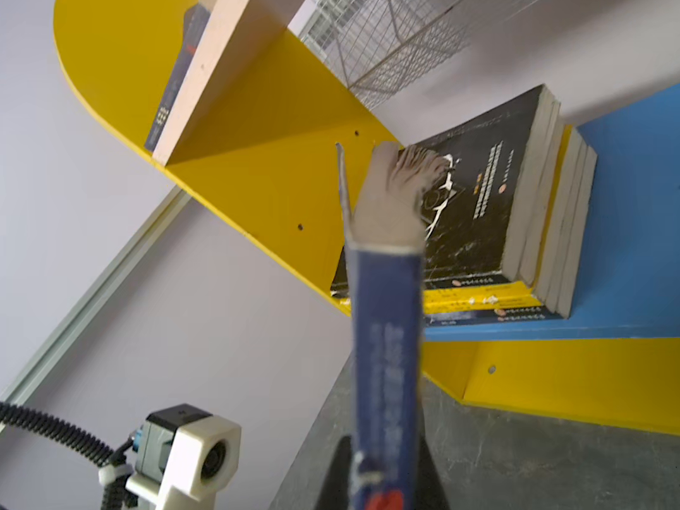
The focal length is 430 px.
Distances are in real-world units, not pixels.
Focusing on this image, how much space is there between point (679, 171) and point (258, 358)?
0.643 m

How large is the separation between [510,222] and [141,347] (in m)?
0.604

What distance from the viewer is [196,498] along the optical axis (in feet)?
0.772

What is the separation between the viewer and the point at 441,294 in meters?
0.309

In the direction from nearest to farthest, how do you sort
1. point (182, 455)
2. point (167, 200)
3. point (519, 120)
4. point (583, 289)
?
point (182, 455), point (583, 289), point (519, 120), point (167, 200)

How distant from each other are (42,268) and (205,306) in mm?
224

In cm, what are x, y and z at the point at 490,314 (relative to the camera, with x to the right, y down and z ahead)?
(10.9, 3.9, 30.1)

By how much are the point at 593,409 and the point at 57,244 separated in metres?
0.698

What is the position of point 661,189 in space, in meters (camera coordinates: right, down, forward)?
(0.213, -0.041, 0.261)

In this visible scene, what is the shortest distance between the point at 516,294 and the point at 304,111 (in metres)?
0.286

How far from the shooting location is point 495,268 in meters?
0.246

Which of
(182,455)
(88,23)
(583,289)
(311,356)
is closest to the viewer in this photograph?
(182,455)

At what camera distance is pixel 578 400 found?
0.374m

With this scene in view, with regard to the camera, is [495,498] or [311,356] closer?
[495,498]

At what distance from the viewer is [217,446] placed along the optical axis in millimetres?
248

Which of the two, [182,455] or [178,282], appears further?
[178,282]

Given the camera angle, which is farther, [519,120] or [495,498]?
[495,498]

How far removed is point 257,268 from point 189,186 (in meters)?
0.391

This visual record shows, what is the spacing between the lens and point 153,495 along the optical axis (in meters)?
0.237

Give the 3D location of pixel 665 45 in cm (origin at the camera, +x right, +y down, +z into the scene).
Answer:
(34.4, -20.7, 40.2)

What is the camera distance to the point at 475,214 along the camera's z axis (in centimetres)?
28.7

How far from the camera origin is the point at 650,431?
32.5 centimetres

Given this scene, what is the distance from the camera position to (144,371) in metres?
0.680
